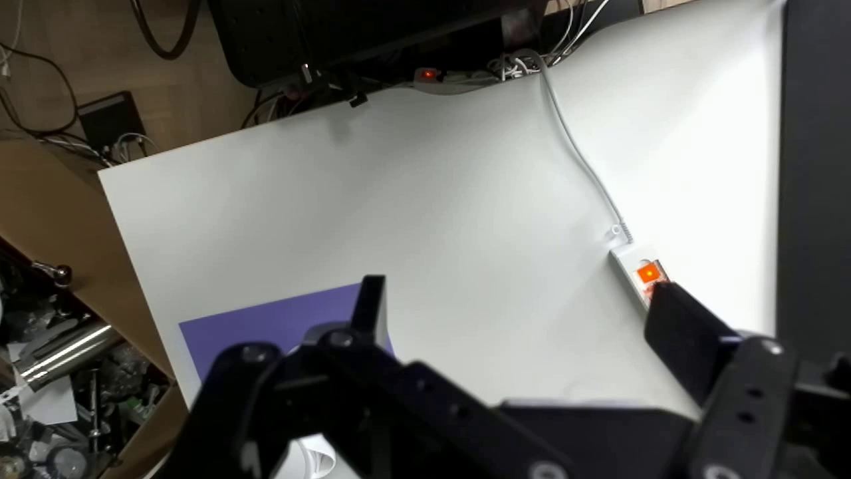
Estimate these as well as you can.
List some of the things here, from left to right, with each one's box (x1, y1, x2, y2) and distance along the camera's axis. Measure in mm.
1. cardboard box: [0, 140, 187, 479], 1185 mm
2. silver metal tube: [13, 319, 123, 391], 1078 mm
3. black power adapter: [78, 91, 146, 153], 1469 mm
4. purple paper sheet: [180, 283, 360, 381], 728 mm
5. white power strip: [610, 243, 669, 311], 594 mm

